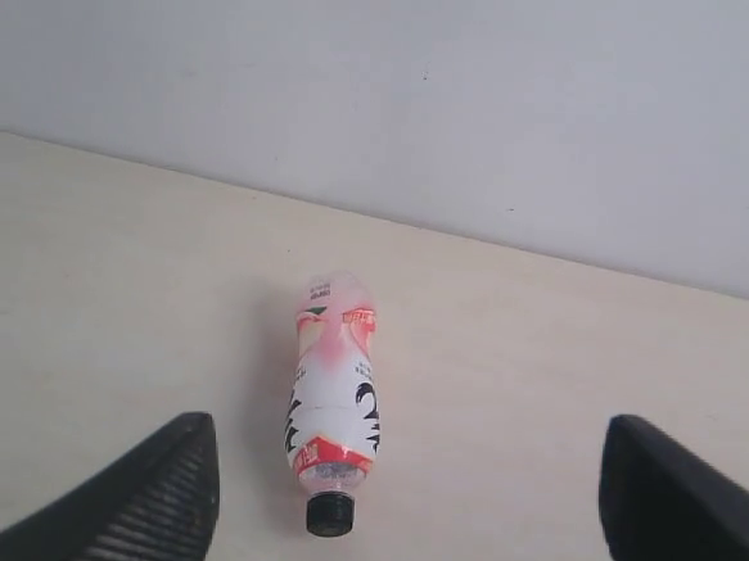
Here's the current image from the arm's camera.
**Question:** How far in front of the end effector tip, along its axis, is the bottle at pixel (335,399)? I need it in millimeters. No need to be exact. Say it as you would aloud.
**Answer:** two hundred eighty-six millimetres

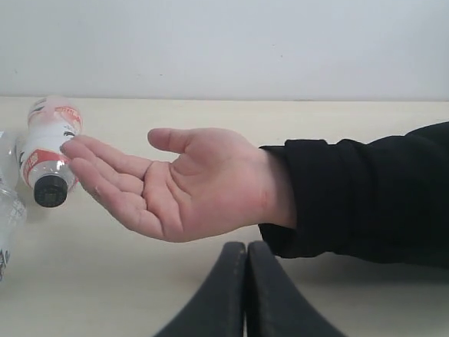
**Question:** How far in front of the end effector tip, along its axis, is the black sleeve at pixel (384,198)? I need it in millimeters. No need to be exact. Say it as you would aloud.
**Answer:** one hundred thirty-four millimetres

